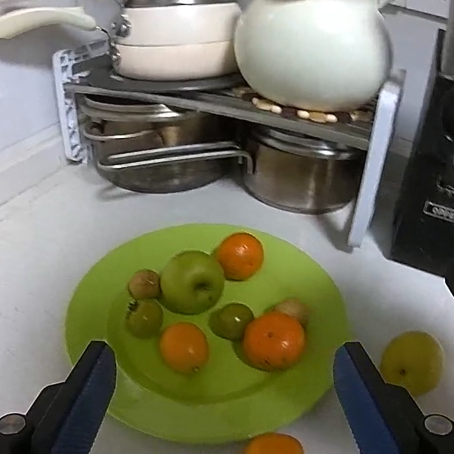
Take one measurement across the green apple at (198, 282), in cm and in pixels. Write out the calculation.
Actual size ≈ 4.9 cm
Endpoints: (160, 282), (224, 282)
Size in pixels = 224 - 160 = 64 px
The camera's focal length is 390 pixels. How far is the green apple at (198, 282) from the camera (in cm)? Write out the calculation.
Distance = focal length × actual size / size in pixels = 390 × 4.9 / 64 = 29.9 cm
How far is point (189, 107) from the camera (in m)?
0.376
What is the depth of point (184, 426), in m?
0.225
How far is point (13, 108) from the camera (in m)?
0.423
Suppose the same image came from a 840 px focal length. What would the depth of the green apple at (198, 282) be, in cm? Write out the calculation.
Distance = focal length × actual size / size in pixels = 840 × 4.9 / 64 = 64.3 cm
